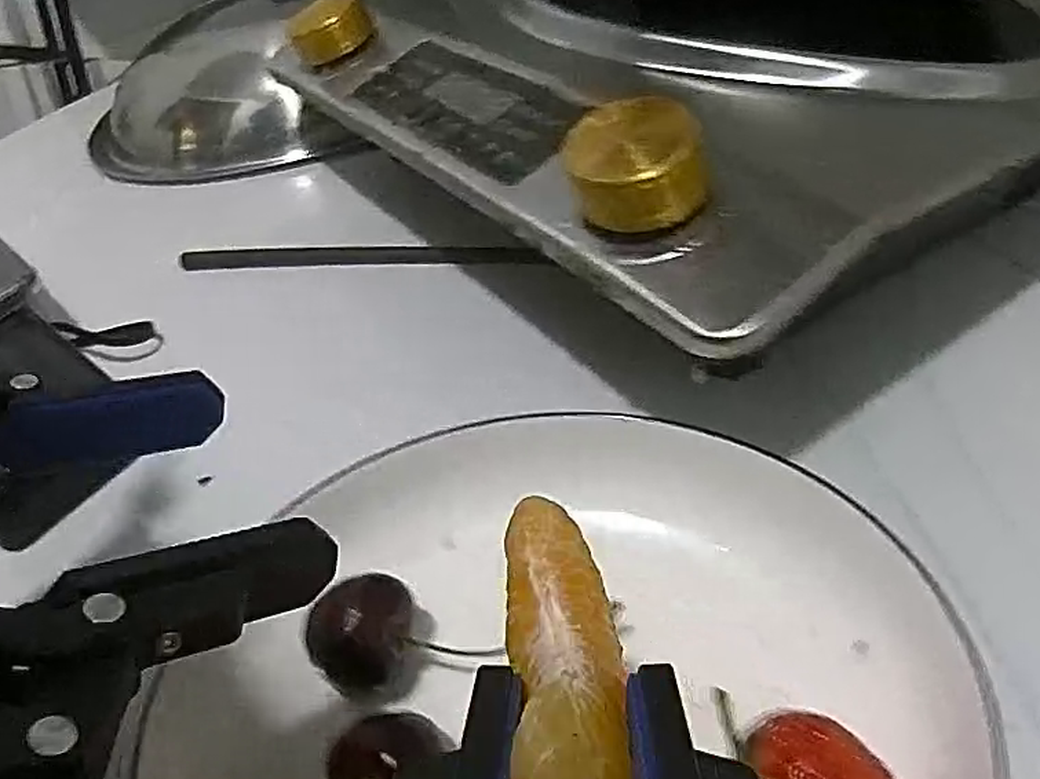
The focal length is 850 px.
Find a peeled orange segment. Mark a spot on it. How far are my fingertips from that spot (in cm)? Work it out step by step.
Where the fingertips would meet: pixel (578, 700), depth ≈ 12.9 cm
Peeled orange segment: pixel (570, 743), depth ≈ 10.9 cm
Ahead = object depth - fingertip depth = 10.9 - 12.9 = -2.0 cm
Right of the fingertips ≈ -0.1 cm
Down from the fingertips ≈ 0.1 cm
Total distance = sqrt(ahead^2 + right^2 + down^2) = sqrt((-2.0)^2 + (-0.1)^2 + 0.1^2) = 2.0 cm
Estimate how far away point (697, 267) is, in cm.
21.6
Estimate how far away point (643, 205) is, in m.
0.22
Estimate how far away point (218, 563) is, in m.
0.14
